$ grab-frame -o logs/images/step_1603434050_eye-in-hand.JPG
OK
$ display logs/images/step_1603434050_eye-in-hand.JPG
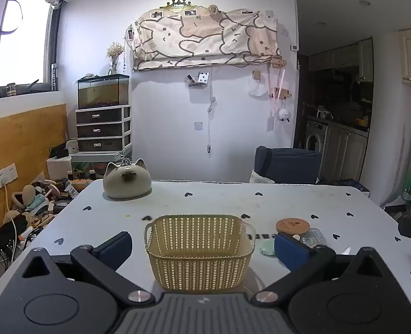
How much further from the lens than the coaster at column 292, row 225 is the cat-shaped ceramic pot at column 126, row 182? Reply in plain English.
Depth difference is 134 mm.
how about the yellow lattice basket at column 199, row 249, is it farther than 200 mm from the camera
Yes.
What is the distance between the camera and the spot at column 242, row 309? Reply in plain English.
It's about 52 mm away.
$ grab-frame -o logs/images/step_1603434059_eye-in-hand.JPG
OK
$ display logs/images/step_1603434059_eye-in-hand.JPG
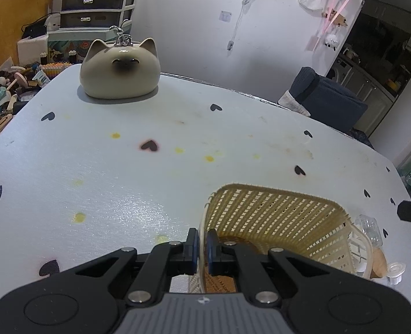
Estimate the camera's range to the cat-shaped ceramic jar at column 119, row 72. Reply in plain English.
Maybe 359 mm.
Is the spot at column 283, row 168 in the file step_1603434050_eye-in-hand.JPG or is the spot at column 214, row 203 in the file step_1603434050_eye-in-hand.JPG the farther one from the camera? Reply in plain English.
Farther: the spot at column 283, row 168 in the file step_1603434050_eye-in-hand.JPG
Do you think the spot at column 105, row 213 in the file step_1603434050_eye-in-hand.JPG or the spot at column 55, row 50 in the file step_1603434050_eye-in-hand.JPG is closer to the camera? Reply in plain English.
The spot at column 105, row 213 in the file step_1603434050_eye-in-hand.JPG is closer to the camera.
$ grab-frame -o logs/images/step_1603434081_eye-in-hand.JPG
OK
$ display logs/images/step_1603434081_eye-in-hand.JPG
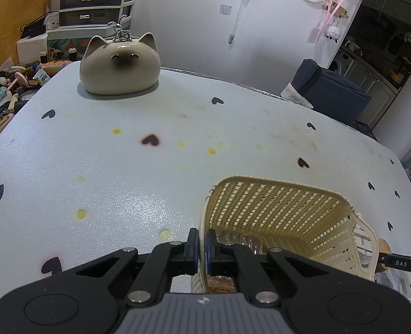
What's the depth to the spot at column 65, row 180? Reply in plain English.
Approximately 252 mm.
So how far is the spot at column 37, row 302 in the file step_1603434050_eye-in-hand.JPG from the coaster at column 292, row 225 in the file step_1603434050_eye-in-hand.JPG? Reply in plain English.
Just about 600 mm.
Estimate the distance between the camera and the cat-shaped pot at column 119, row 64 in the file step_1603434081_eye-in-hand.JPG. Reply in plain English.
The camera is 351 mm from the cat-shaped pot at column 119, row 64 in the file step_1603434081_eye-in-hand.JPG.
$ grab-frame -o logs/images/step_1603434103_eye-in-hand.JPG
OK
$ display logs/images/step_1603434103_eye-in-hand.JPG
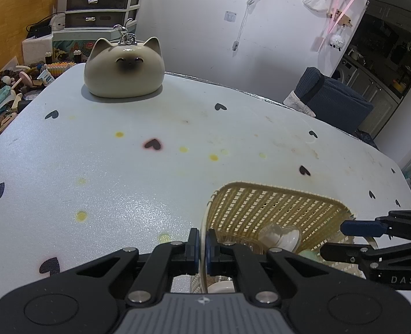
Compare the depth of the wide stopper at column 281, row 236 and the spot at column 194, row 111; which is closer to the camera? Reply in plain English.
Going with the wide stopper at column 281, row 236.
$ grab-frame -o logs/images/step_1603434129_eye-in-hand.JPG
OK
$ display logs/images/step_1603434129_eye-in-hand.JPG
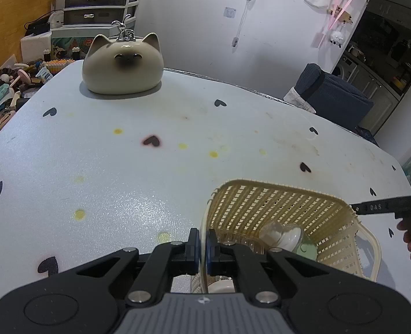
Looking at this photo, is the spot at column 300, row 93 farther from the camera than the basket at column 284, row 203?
Yes.
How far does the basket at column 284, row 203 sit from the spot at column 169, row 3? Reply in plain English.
My estimate is 1127 mm.
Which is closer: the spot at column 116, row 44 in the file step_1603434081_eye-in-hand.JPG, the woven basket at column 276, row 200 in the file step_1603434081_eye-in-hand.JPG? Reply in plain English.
Looks like the woven basket at column 276, row 200 in the file step_1603434081_eye-in-hand.JPG.
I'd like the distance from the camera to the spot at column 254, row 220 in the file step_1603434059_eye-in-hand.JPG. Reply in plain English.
The depth is 232 mm.
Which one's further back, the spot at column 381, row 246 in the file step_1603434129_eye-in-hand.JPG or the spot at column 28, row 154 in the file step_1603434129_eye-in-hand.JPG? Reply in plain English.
It's the spot at column 381, row 246 in the file step_1603434129_eye-in-hand.JPG.
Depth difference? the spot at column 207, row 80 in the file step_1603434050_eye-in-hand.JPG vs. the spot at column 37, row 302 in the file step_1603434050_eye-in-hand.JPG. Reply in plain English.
The spot at column 207, row 80 in the file step_1603434050_eye-in-hand.JPG is 1268 mm farther back.
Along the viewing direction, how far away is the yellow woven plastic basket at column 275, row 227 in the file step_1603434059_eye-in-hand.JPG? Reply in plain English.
243 mm or so.
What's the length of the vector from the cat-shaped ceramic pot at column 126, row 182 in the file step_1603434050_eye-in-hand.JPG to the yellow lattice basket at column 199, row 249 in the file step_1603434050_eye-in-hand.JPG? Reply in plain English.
Somewhere around 360 mm.
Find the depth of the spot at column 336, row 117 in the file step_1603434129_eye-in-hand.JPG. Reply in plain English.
The depth is 774 mm.
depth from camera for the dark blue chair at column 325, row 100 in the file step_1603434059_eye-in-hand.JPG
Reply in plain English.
739 mm or so.
